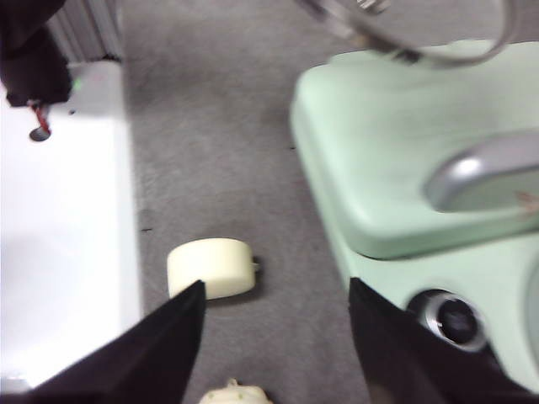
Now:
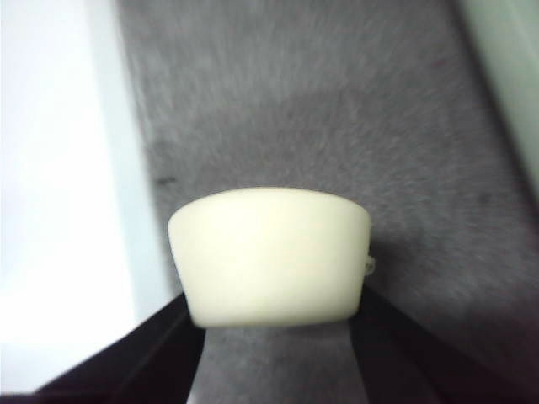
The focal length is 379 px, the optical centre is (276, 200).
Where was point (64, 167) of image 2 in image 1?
[89, 219]
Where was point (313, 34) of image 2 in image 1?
[236, 163]
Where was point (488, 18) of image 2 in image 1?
[304, 164]
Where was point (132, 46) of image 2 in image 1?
[138, 160]
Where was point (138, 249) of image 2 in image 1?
[126, 264]
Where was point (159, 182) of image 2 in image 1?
[143, 229]
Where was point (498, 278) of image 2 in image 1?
[316, 286]
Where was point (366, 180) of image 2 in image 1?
[255, 235]
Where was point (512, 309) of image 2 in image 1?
[321, 302]
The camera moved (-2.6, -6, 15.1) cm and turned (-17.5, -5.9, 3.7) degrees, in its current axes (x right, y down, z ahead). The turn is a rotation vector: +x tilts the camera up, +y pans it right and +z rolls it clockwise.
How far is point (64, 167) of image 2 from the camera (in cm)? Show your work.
Same point in image 1: (89, 219)
Lens distortion: small
Without the rotation = (89, 219) rotated by (17.5, 5.9, -3.7) degrees = (129, 114)
Disparity in x = 129 - 64 = 65 px
Pixels from centre = 129 - 276 = -147 px
Depth = (focal length * move right - pixels from centre * move ahead) / disparity = (379 * (-2.6) - (-147) * 15.1) / 65 = (-985.4 - (-2219.7)) / 65 = 1234.3 / 65 = 19.0 cm
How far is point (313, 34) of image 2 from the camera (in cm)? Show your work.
Same point in image 1: (236, 163)
Lens distortion: small
Without the rotation = (236, 163) rotated by (17.5, 5.9, -3.7) degrees = (267, 41)
Disparity in x = 267 - 313 = -46 px
Pixels from centre = 267 - 276 = -9 px
Depth = (focal length * move right - pixels from centre * move ahead) / disparity = (379 * (-2.6) - (-9) * 15.1) / (-46) = (-985.4 - (-135.9)) / (-46) = -849.5 / (-46) = 18.5 cm
